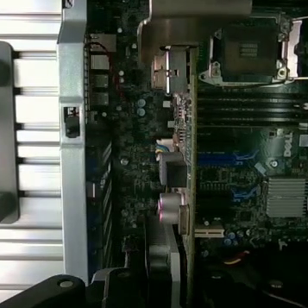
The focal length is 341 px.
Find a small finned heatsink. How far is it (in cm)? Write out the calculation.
Location: (286, 196)
Edges: (286, 178), (286, 217)
Span in the image = 217 - 178 = 39 px
True span: about 4.6 cm
Distance = focal length * true span / span in the image = 341 * 4.6 / 39 = 40.2 cm
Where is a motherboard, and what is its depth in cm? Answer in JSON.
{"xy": [300, 148], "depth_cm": 37.4}
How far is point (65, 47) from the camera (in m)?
0.210
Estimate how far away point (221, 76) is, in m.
0.359
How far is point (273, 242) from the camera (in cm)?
39.1
